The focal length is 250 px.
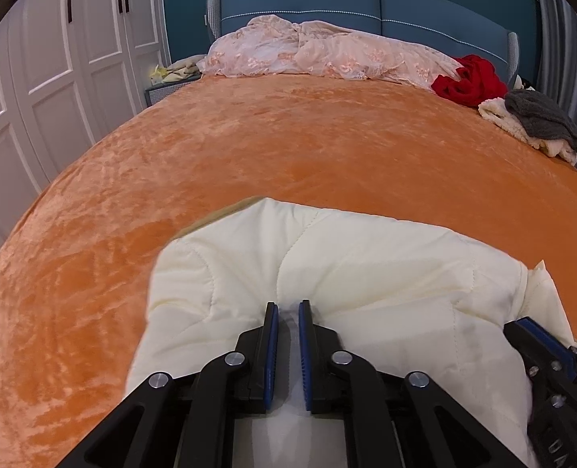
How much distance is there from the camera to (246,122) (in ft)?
1.306

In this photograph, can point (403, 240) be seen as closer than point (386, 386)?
No

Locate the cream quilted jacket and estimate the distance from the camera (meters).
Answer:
(353,269), 0.118 meters

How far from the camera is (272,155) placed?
301 millimetres

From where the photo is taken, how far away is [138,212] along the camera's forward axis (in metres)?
0.231

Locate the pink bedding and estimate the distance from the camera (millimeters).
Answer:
(321, 53), 771 millimeters

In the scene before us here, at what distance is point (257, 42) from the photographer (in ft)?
2.690

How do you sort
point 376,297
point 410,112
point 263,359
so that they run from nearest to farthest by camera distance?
point 263,359, point 376,297, point 410,112

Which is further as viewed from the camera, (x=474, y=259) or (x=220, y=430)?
(x=474, y=259)

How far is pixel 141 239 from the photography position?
0.666 feet

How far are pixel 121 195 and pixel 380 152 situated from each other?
34.1 centimetres

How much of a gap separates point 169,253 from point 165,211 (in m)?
0.118

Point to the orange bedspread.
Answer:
(289, 149)

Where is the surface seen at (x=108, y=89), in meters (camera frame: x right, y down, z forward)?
(-0.982, -0.815, 0.910)

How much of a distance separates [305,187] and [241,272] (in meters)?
0.147

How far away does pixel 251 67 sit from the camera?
818mm

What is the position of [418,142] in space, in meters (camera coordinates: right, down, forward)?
(0.208, -0.152, 0.342)

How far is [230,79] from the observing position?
31.46 inches

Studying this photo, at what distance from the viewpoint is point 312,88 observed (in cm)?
61.1

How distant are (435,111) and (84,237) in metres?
0.766
